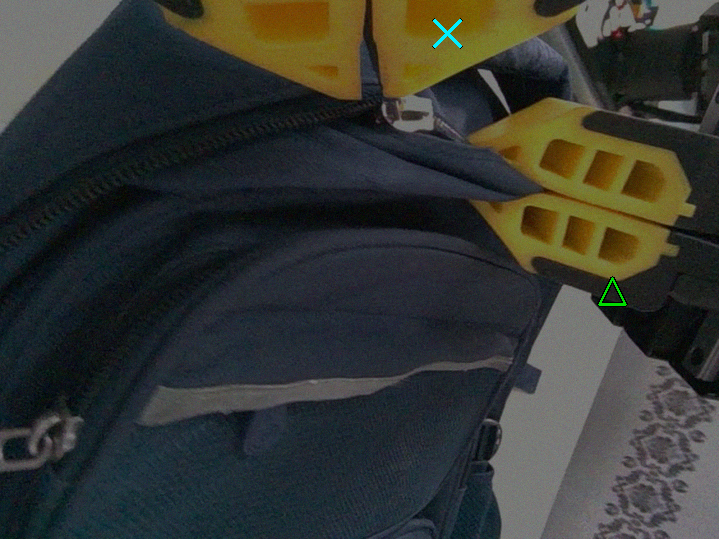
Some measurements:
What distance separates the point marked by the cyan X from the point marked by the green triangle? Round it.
4 inches
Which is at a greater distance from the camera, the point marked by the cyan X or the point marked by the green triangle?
The point marked by the green triangle
